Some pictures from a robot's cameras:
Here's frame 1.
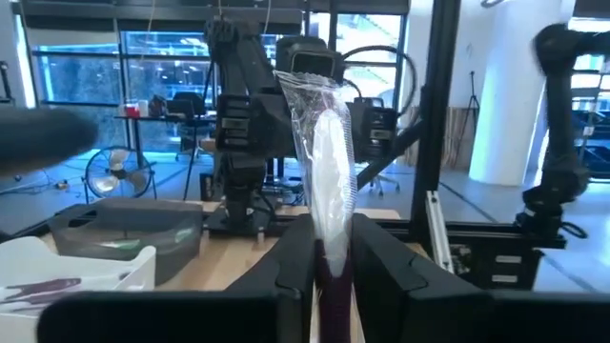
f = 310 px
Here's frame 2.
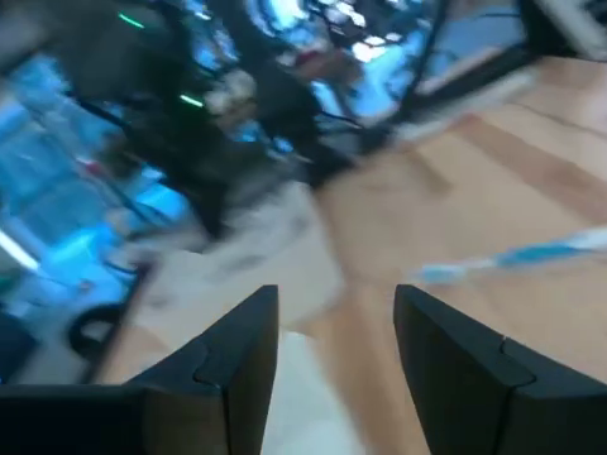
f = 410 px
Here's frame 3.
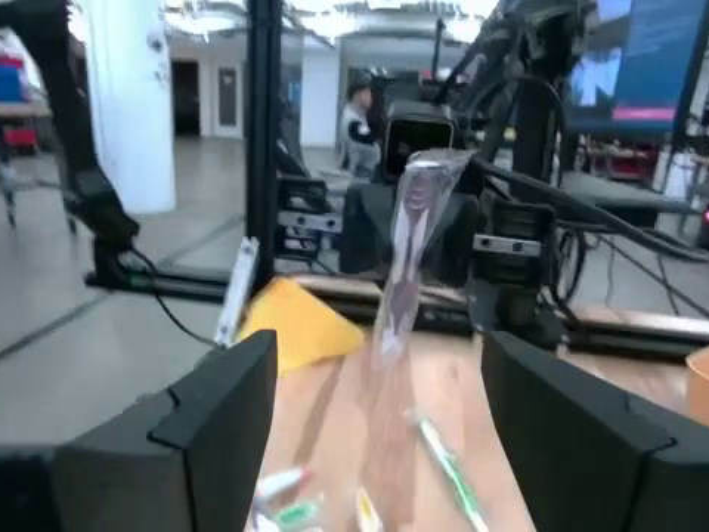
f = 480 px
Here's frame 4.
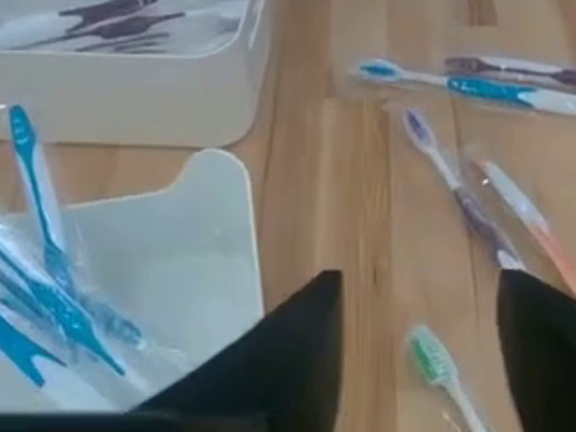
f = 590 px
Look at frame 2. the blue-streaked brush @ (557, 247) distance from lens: 0.301 m
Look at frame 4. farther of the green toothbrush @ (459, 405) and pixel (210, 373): the green toothbrush @ (459, 405)
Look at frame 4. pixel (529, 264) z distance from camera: 0.309 m
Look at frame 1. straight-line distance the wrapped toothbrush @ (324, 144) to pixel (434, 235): 0.495 m
